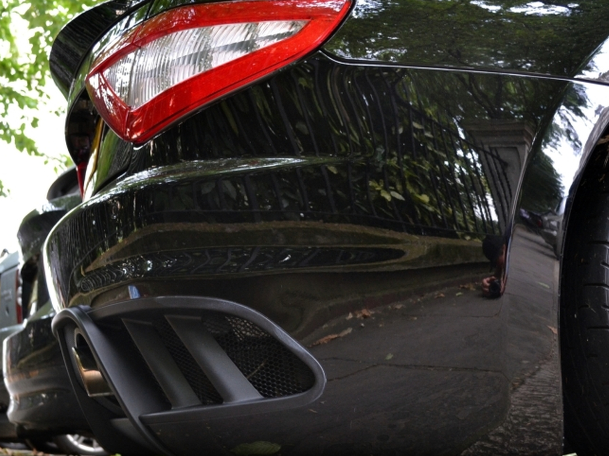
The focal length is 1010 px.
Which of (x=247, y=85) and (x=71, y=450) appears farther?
(x=71, y=450)

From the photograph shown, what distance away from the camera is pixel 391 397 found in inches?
81.9

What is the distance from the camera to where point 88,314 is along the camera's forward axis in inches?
92.6

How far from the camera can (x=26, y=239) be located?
4167 millimetres

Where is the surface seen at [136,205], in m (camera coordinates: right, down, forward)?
(-0.36, -0.05, 2.16)

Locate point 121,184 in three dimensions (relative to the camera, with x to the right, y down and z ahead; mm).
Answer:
(-409, -97, 2239)

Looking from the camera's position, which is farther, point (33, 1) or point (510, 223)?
point (33, 1)

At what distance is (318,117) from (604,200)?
25.7 inches

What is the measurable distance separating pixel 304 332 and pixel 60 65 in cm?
117

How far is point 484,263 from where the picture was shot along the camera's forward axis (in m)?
2.03

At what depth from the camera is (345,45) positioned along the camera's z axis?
2.08 metres

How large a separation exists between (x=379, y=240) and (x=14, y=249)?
3489 millimetres

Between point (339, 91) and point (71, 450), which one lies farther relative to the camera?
point (71, 450)

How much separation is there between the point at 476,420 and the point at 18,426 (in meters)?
2.44

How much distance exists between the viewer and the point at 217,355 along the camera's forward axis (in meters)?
2.16

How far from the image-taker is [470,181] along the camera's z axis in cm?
205

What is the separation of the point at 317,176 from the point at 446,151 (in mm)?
270

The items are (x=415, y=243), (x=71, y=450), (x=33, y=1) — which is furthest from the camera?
(x=33, y=1)

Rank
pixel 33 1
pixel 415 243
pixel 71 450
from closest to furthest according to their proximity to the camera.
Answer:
pixel 415 243
pixel 71 450
pixel 33 1

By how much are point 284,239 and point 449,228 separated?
33 centimetres

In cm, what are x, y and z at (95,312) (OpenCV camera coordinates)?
(-48, 20, 232)

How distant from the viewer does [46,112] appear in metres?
10.1

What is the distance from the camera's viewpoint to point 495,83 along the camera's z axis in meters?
2.08
